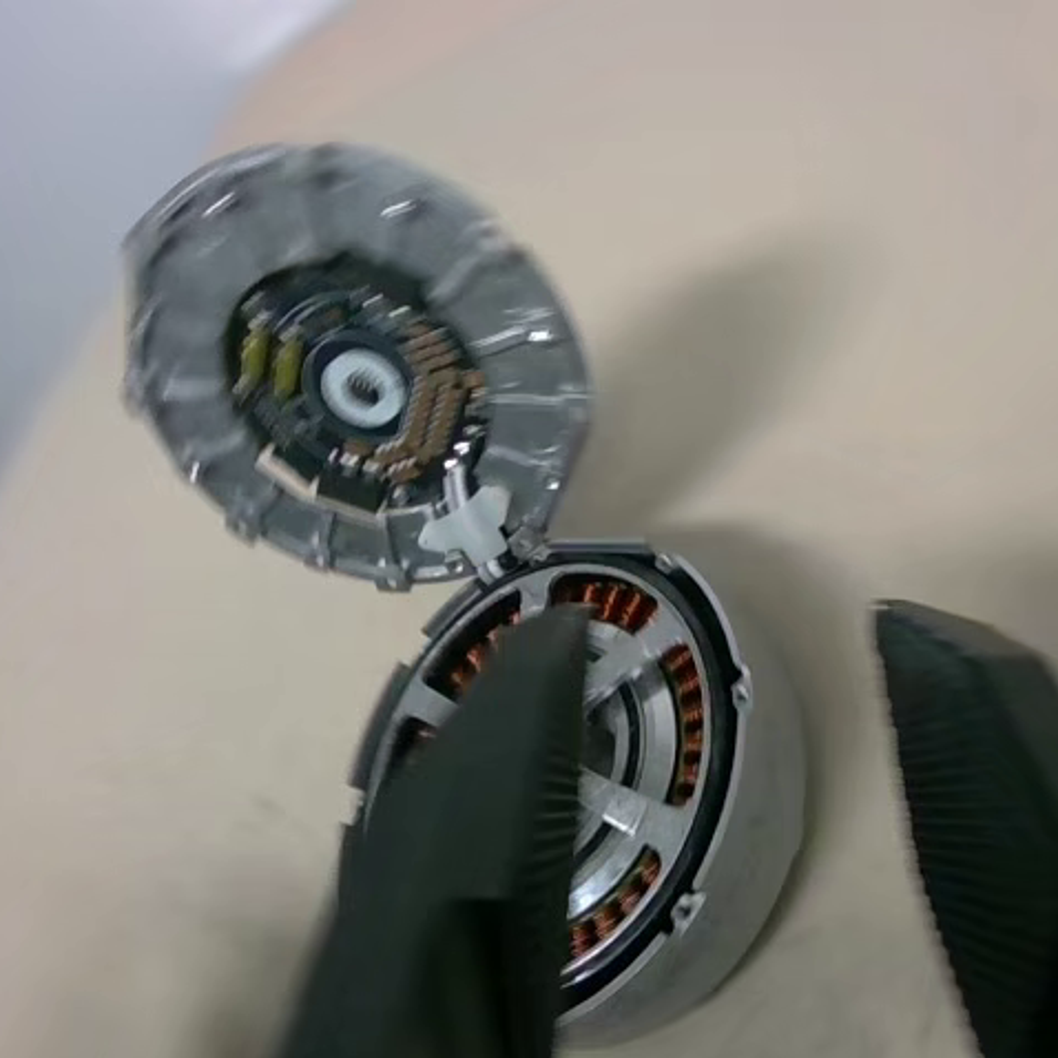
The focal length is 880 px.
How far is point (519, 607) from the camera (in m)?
0.174
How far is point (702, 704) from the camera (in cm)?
13.8
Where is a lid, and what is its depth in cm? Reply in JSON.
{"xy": [357, 366], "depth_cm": 16.9}
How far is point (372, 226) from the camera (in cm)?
14.9
